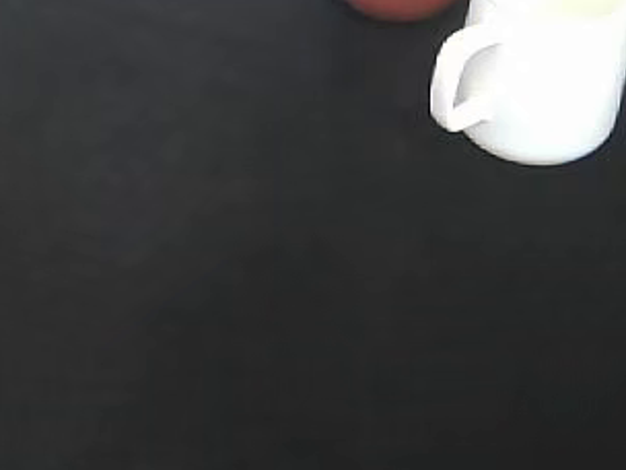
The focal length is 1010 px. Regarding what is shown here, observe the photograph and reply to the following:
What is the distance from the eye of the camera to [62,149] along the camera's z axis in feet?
1.77

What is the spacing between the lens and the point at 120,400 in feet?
1.38

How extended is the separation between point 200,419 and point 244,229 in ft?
0.37

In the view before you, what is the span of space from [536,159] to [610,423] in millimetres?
171

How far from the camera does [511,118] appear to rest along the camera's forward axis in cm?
53.4

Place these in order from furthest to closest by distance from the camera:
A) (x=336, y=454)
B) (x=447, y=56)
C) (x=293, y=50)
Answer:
(x=293, y=50) > (x=447, y=56) > (x=336, y=454)

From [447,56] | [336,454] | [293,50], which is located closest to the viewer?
[336,454]

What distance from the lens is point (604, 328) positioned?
17.66 inches

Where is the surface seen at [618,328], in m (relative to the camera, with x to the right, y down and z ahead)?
(0.138, 0.042, 0.449)

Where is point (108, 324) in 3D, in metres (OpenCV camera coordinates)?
(-0.090, 0.040, 0.450)

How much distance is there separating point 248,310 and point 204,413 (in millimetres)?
60

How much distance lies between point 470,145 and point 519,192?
0.144ft

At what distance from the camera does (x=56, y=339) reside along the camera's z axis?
444mm

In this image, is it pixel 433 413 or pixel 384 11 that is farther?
pixel 384 11

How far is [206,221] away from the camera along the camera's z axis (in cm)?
50.0

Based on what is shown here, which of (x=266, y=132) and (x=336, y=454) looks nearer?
(x=336, y=454)

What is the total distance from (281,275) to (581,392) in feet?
0.48

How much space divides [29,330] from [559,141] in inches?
11.09

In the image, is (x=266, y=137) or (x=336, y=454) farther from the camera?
(x=266, y=137)

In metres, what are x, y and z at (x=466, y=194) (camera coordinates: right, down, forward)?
(0.078, -0.020, 0.515)

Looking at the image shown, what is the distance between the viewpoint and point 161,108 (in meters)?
0.57

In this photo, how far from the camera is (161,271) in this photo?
474 millimetres

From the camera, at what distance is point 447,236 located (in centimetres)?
49.2
